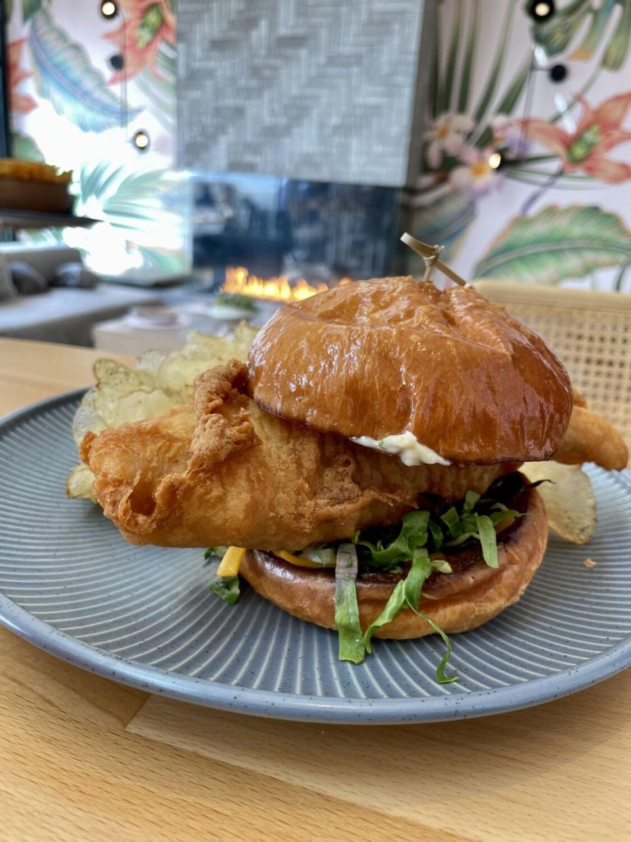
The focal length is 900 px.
Please, the length of the glossy bun crust at (x=415, y=371)?
Answer:
approximately 4.0 in
What does the battered fried fish fillet measure across?
Answer:
approximately 2.3 in
How far is the shredded lettuce at (x=396, y=555) from me, looking through this camera?
Answer:
approximately 12.0 in
What's the range from the camera to the pile of potato chips?
Answer:
approximately 15.0 in
